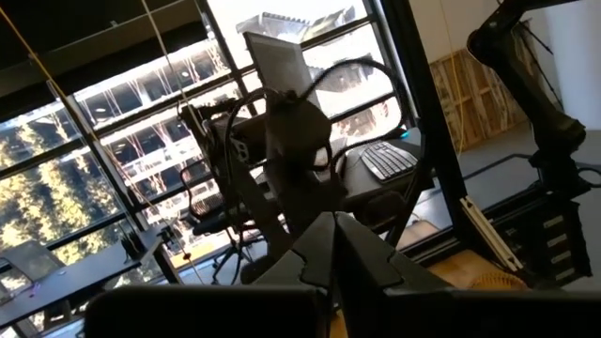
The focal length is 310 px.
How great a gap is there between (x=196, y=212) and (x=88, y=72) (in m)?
1.489

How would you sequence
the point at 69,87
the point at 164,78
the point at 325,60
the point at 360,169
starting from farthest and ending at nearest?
the point at 325,60 → the point at 164,78 → the point at 69,87 → the point at 360,169

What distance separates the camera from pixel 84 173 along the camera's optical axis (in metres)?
2.938

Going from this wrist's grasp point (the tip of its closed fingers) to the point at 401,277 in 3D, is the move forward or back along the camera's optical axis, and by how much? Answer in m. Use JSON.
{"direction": "back", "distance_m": 0.048}

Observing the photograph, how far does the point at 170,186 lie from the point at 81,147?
2.893ft

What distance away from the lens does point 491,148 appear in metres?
3.193

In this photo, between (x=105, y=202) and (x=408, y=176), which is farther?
(x=105, y=202)

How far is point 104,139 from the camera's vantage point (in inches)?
114.44

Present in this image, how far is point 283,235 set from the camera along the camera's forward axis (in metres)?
0.592

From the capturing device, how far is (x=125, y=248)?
1.816 metres

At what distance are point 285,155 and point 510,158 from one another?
3188mm

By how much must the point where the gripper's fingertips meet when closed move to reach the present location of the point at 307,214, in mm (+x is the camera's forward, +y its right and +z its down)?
(228, -5, 28)

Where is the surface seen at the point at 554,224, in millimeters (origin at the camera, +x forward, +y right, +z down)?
(630, 527, 111)

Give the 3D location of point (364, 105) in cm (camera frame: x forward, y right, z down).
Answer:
(337.6, 68.3, -73.9)

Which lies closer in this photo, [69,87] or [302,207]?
[302,207]

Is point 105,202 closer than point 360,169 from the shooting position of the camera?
No

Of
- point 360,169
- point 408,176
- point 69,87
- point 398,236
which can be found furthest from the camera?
point 69,87

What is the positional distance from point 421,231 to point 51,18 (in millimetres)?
2729

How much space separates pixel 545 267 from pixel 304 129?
26.06 inches

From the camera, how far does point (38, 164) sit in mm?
2861

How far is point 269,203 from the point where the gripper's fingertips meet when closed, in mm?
500

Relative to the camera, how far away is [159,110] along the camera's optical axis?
2.919 m

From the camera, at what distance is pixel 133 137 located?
9.689ft

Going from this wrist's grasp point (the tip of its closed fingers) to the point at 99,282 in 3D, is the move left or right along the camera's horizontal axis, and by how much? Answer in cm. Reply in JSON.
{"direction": "left", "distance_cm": 115.8}

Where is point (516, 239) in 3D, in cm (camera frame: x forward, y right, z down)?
(64.1, 45.3, 14.4)

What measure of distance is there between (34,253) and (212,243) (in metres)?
1.368

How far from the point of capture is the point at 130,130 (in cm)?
293.4
